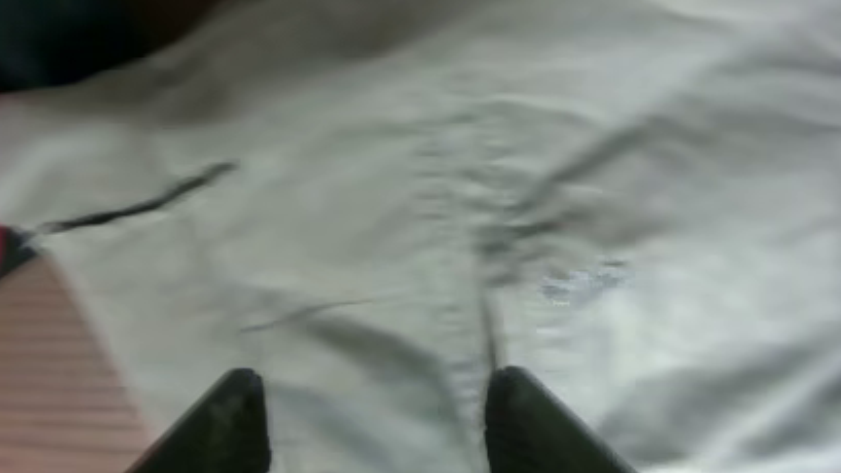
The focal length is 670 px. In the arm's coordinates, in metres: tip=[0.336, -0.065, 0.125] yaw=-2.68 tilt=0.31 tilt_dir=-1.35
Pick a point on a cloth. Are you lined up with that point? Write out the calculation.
Cloth: at (599, 114)
Going straight down, the gripper lands at: (344, 203)
Error right in the image ≈ 0.085 m
Error up in the image ≈ 0.030 m
Image right, in the arm's axes = (cos(yaw), sin(yaw)) = (cos(-2.68), sin(-2.68)) = (-0.895, -0.445)
Image up, in the arm's axes = (-sin(yaw), cos(yaw)) = (0.445, -0.895)
Move = error right × image right + error up × image up = 0.085 × (-0.895, -0.445) + 0.030 × (0.445, -0.895) = (-0.063, -0.065) m
Goal = tip + move = (0.336, -0.065) + (-0.063, -0.065) = (0.273, -0.130) m
Length of the move = √((-0.063)² + (-0.065)²) = 0.091 m
Lined up (within 0.02 m)? 0.091 ≥ 0.02, so no
